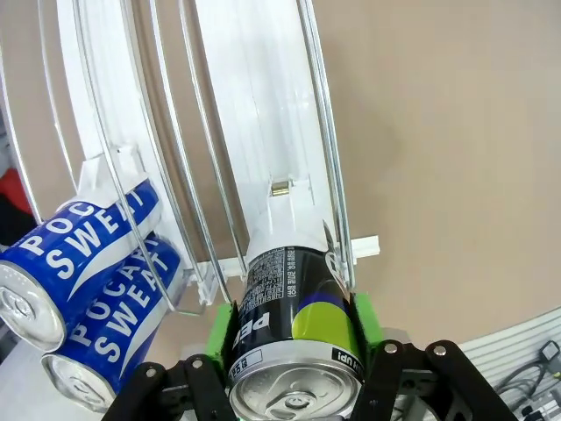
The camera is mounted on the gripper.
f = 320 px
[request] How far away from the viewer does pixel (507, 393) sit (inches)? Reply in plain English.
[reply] Looking through the camera, pixel (507, 393) is about 22.4 inches away.
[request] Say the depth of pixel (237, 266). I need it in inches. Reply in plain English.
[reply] From the viewpoint of this photo, pixel (237, 266) is 10.0 inches away.
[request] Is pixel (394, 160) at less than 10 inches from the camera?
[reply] Yes.
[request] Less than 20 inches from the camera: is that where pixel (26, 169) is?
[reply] Yes.
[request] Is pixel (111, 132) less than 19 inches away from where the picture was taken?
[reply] Yes.
